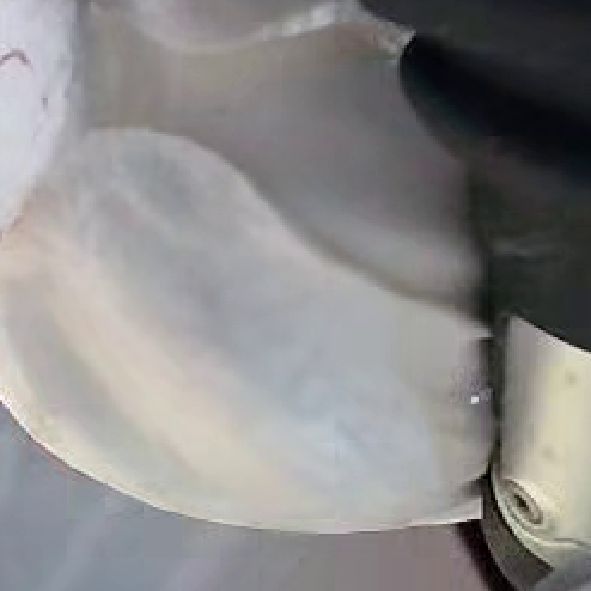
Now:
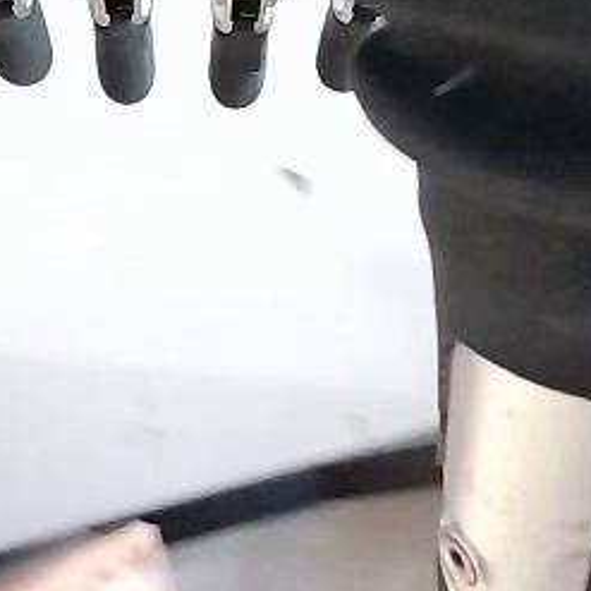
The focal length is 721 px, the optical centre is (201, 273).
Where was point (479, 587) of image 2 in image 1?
on the gripper
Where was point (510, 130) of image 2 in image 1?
on the gripper
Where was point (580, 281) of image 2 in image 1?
on the gripper
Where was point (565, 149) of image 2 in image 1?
on the gripper
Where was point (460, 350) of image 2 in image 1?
on the gripper
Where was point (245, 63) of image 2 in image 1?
moved
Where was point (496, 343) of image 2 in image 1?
on the gripper
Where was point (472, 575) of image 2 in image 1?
on the gripper
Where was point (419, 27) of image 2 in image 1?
on the gripper
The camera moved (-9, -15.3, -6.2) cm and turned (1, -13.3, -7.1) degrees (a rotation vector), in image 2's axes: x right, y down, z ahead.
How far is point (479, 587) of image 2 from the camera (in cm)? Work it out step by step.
In image 1: it moves with the camera, so can't triangulate
Depth ≈ 12.3 cm
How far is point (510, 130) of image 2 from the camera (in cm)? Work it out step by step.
In image 1: it moves with the camera, so can't triangulate
Depth ≈ 7.1 cm
